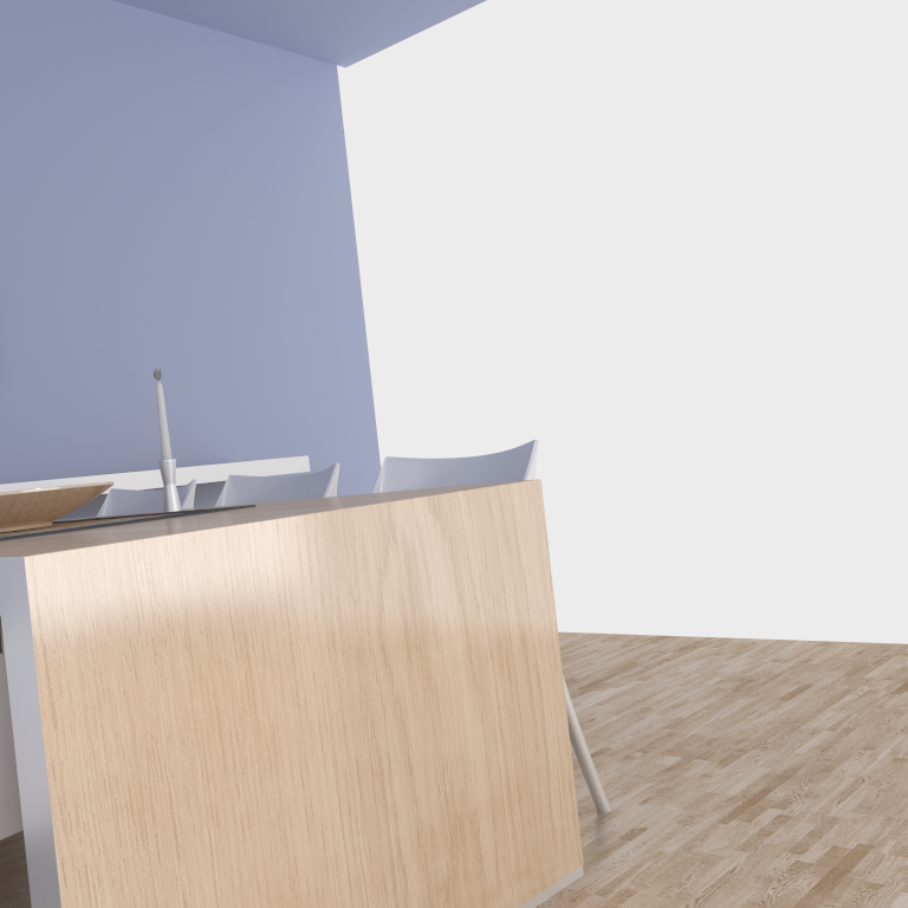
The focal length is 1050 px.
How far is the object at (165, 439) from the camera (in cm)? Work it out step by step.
Edges: (157, 367), (173, 512)
Actual span ≈ 34.2 cm
Span in the image = √((173 − 157)² + (512 − 367)²) = 146 px
Distance from the camera = focal length × actual span / span in the image = 1050 × 34.2 / 146 = 246.0 cm
